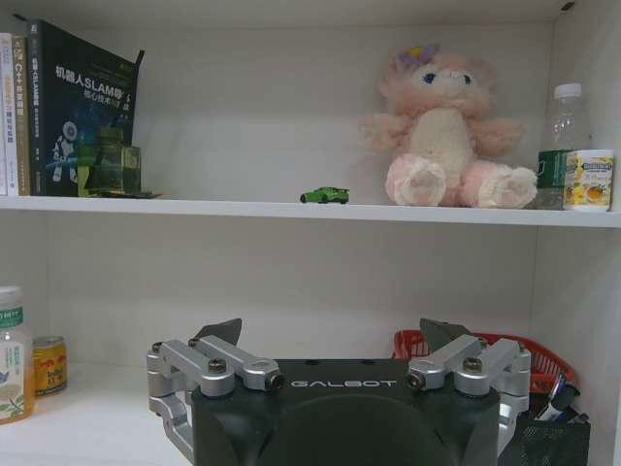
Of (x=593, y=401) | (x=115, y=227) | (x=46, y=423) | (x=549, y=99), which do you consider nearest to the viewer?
(x=593, y=401)

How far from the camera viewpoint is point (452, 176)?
559 millimetres

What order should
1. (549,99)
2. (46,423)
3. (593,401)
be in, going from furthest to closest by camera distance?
(549,99) → (46,423) → (593,401)

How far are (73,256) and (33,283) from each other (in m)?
0.09

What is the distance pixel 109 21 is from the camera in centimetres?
69.1

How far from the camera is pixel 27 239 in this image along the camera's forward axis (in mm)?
735

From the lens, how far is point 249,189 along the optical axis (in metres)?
0.73

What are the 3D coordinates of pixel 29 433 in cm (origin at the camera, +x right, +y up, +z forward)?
(-41.4, -28.5, 55.7)

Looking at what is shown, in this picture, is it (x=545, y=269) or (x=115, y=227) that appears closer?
(x=545, y=269)

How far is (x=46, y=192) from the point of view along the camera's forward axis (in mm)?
581

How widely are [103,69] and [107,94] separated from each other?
0.04 m

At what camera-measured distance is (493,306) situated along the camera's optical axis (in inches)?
27.81

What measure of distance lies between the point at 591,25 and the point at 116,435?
916mm

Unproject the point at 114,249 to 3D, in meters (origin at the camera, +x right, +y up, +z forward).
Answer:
(-0.401, -0.021, 0.770)

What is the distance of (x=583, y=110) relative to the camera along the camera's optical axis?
543mm

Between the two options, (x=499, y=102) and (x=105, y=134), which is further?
(x=499, y=102)

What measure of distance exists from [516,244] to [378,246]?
24.9cm

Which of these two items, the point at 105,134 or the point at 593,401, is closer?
the point at 593,401

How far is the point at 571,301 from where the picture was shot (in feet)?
1.88

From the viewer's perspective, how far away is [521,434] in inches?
17.18

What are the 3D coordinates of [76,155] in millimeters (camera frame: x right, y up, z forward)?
(-389, 137, 626)

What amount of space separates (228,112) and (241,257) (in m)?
0.28

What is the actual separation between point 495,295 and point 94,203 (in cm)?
67.8
